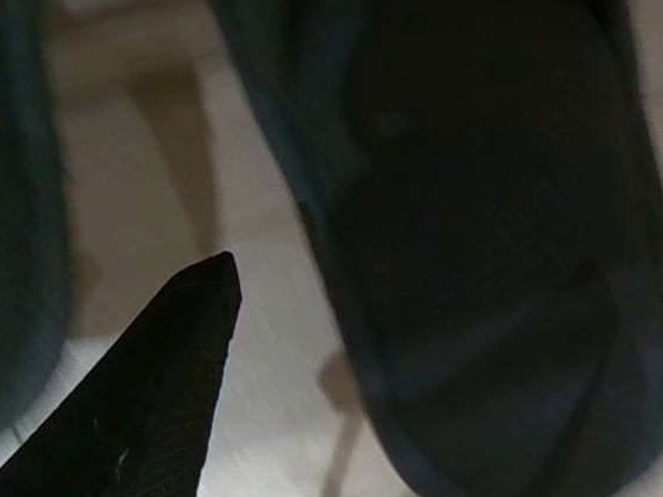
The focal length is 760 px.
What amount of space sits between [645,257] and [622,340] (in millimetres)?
19

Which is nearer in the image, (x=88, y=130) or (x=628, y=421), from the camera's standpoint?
(x=628, y=421)

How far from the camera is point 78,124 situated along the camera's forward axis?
25.9cm

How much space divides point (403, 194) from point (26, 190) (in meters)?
0.073

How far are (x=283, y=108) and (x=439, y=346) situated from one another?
58 mm

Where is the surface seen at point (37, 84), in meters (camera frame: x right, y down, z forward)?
(-0.056, -0.032, 0.165)

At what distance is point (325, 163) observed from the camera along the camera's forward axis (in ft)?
0.526

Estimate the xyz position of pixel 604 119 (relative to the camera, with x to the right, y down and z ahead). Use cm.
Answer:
(5.9, -2.8, 15.9)

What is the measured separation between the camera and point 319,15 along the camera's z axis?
6.19 inches

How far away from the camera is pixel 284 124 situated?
0.162 meters

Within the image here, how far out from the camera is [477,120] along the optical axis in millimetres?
159

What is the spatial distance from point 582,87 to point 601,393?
6.6 centimetres

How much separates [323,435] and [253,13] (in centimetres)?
15.1

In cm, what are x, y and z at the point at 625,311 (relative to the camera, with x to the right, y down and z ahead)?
(6.4, 1.3, 15.7)

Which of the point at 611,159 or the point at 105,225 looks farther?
the point at 105,225

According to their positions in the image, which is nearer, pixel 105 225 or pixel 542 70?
pixel 542 70

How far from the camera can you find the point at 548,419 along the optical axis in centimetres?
15.6

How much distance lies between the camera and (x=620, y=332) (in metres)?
0.157

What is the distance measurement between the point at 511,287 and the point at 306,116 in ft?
0.180

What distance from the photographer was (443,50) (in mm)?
158

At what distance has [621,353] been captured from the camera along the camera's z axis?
15.7 centimetres
